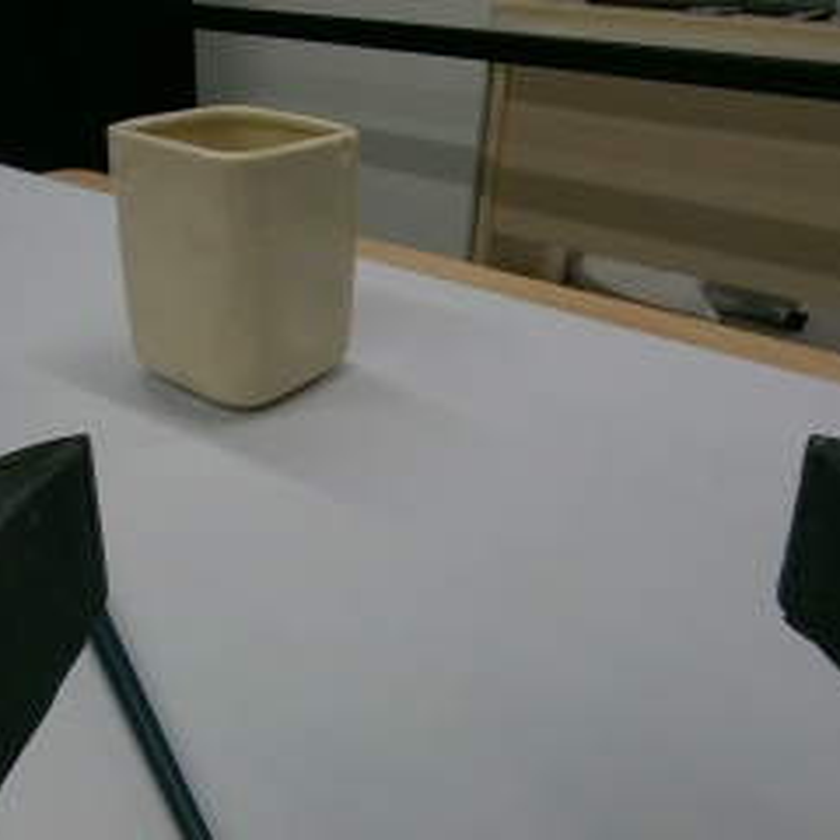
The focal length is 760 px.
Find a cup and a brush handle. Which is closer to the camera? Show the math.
Cup: at (232, 250), depth ≈ 27.7 cm
Brush handle: at (145, 722), depth ≈ 18.4 cm
Depths: 18.4 < 27.7
Answer: brush handle
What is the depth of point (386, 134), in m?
1.569
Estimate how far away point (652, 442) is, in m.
0.316
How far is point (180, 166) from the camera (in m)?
0.270
